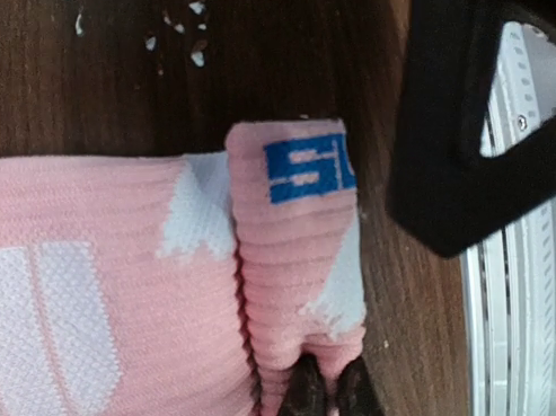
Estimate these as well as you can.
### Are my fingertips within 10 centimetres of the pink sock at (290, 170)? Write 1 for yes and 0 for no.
1

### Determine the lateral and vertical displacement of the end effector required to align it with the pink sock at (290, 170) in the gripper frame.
left by 0.8 centimetres, then up by 5.7 centimetres

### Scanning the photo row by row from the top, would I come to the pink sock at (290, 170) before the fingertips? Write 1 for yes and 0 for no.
1

